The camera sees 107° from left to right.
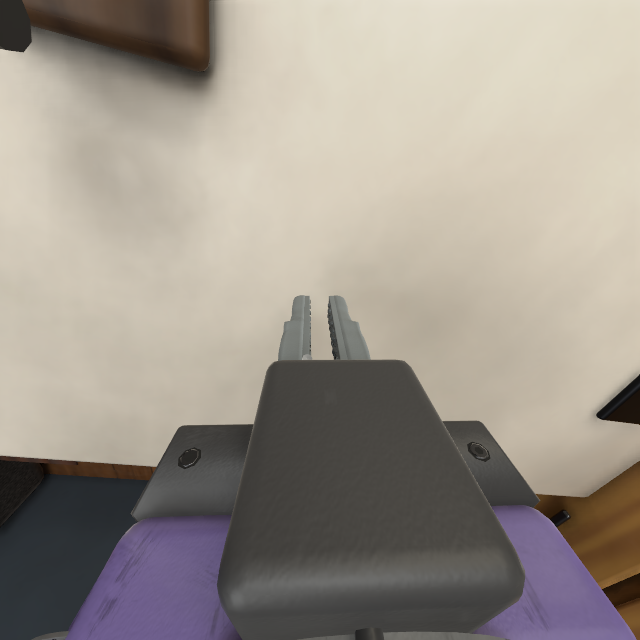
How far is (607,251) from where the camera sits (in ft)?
0.68

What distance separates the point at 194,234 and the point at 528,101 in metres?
0.25

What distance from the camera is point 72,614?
112.7 cm

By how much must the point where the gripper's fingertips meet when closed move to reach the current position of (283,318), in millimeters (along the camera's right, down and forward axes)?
(-35, 8, 59)

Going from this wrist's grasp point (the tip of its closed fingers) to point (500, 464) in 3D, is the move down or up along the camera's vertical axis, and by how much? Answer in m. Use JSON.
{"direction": "down", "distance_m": 0.043}

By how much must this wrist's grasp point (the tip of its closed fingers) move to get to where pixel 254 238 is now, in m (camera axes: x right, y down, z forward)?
(-0.052, -0.056, 0.023)

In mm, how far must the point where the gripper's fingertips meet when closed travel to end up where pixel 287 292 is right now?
57

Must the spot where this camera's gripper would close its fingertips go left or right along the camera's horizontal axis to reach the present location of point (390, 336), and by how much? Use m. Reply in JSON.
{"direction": "right", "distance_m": 0.073}

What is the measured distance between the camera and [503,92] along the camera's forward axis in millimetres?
153

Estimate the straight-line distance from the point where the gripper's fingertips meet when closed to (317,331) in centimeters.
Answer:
7.1

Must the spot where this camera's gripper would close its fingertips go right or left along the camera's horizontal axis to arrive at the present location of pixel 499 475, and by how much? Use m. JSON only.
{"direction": "right", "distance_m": 0.040}

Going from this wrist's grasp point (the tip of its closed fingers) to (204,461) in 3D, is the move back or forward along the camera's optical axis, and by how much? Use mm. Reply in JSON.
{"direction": "back", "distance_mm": 116}

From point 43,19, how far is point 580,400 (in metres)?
0.57

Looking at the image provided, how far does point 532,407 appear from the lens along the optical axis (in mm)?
304

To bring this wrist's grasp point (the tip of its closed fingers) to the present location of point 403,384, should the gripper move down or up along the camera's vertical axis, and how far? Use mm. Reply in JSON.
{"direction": "down", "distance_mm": 22}

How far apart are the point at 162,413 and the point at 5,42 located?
0.30 metres

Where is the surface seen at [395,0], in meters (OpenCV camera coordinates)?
(0.042, -0.179, 0.132)

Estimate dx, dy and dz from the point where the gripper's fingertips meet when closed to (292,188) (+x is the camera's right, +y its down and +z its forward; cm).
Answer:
(-2.0, -8.8, 0.6)

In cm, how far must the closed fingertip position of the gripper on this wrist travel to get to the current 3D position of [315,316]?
6.0

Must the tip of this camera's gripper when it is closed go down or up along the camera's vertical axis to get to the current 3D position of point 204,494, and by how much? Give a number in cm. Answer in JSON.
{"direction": "down", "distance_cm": 4.5}
